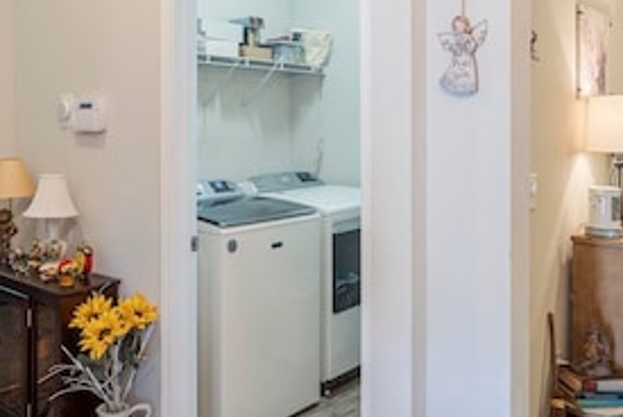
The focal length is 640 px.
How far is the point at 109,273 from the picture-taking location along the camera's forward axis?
271 centimetres

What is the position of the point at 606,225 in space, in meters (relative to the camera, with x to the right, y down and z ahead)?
(1.15, 0.05, 2.70)

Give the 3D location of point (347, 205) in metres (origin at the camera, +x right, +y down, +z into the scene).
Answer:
(0.18, -0.03, 3.44)

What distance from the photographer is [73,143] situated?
2806mm

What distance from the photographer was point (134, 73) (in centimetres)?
248

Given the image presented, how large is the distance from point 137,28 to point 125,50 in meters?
0.11

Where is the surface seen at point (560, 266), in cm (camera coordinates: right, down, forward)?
(96, 20, 267)

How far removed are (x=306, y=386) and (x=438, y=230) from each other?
1756 millimetres

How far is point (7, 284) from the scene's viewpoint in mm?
2652

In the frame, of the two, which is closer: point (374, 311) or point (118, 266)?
point (374, 311)

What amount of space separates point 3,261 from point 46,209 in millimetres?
398

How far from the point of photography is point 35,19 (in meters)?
2.92

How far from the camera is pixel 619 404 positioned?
8.28 feet

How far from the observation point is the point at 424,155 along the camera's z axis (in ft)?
5.67

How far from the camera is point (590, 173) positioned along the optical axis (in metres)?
3.03

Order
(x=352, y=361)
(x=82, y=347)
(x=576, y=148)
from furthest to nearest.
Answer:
(x=352, y=361) → (x=576, y=148) → (x=82, y=347)

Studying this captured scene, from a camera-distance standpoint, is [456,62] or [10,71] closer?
[456,62]

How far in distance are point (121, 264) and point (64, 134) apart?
0.69 meters

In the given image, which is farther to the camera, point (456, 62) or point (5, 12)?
point (5, 12)

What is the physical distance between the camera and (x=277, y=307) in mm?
3001

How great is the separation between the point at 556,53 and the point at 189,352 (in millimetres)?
1839

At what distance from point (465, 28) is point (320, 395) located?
2.29 meters

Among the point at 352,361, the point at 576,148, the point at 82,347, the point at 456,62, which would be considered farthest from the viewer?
the point at 352,361
